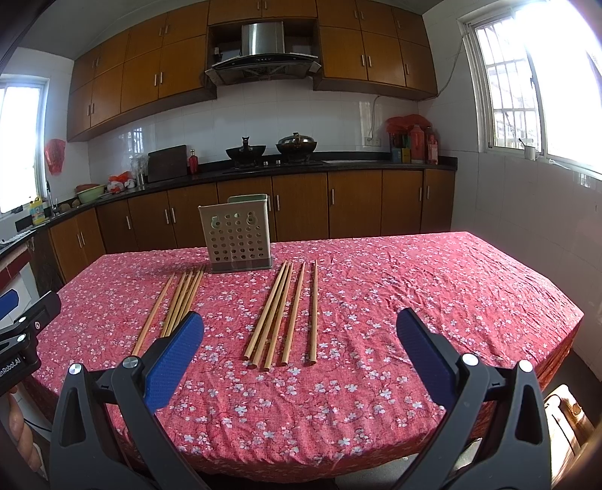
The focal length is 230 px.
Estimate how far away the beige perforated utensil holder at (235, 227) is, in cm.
45.6
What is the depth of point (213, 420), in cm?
16.9
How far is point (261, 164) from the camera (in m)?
1.714
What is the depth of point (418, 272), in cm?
42.5
